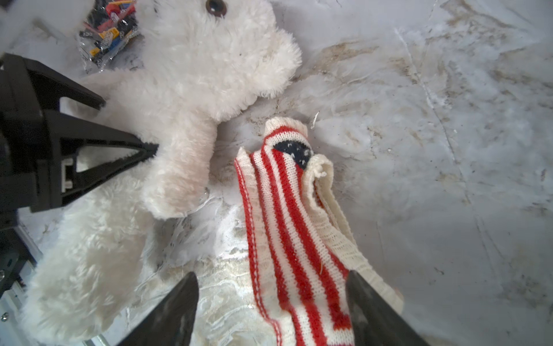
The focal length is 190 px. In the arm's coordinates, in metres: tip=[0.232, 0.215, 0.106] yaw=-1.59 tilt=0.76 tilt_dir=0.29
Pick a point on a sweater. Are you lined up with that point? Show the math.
Sweater: at (287, 215)
Going straight down, the gripper lands at: (286, 265)
Offset right in the picture ≈ 0.000 m
Offset up in the picture ≈ 0.031 m
Picture right, in the arm's axes = (cos(yaw), sin(yaw)) = (cos(-1.59), sin(-1.59)) = (-0.019, -1.000)
Picture up, in the arm's axes = (-sin(yaw), cos(yaw)) = (1.000, -0.019)
Move = offset right * picture right + offset up * picture up = 0.000 * (-0.019, -1.000) + 0.031 * (1.000, -0.019) = (0.031, -0.001) m
New position = tip + move = (0.232, 0.215) + (0.031, -0.001) = (0.263, 0.214) m
Distance to move = sqrt(0.031^2 + (-0.001)^2) = 0.031 m
Lined up (within 0.02 m)? 0.031 >= 0.02, so no
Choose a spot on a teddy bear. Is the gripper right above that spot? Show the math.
Teddy bear: at (185, 84)
Going straight down, the gripper lands at: (286, 265)
Offset right in the picture ≈ -0.084 m
Offset up in the picture ≈ 0.137 m
Picture right, in the arm's axes = (cos(yaw), sin(yaw)) = (cos(-1.59), sin(-1.59)) = (-0.019, -1.000)
Picture up, in the arm's axes = (-sin(yaw), cos(yaw)) = (1.000, -0.019)
Move = offset right * picture right + offset up * picture up = -0.084 * (-0.019, -1.000) + 0.137 * (1.000, -0.019) = (0.139, 0.081) m
New position = tip + move = (0.232, 0.215) + (0.139, 0.081) = (0.371, 0.296) m
Distance to move = sqrt(0.139^2 + 0.081^2) = 0.161 m
Lined up (within 0.02 m)? 0.161 >= 0.02, so no
